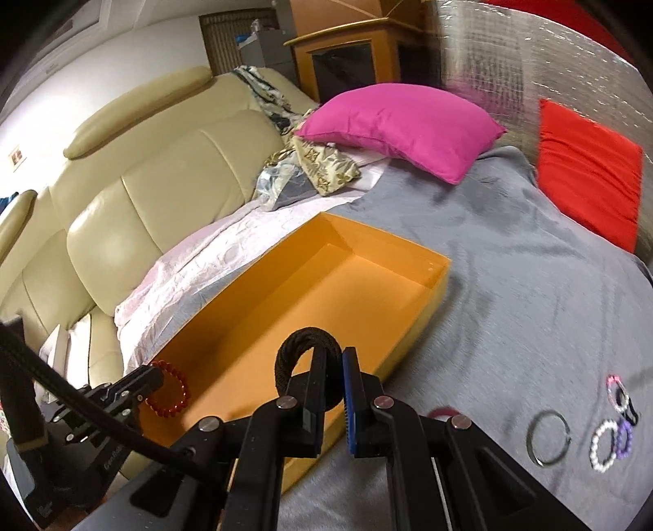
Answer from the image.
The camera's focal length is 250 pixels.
Question: Which is further into the scene, the spot at (392, 391) or the spot at (358, 179)?
Answer: The spot at (358, 179).

Question: Depth estimate for the spot at (366, 113), please. No need to be exact. Spell it out.
Answer: Thirty-eight centimetres.

Question: Kindly provide the distance between the spot at (157, 438) and the spot at (366, 113). No need to be exact. Spell it out.
Answer: Fifty-nine centimetres.

Question: From the camera, how far is the spot at (521, 338)? No need to be exact. Spell it out.
Answer: Twenty-three centimetres.

Question: distance from camera to the spot at (173, 316)? No need to be exact. Spell it out.
Answer: Thirty-six centimetres.

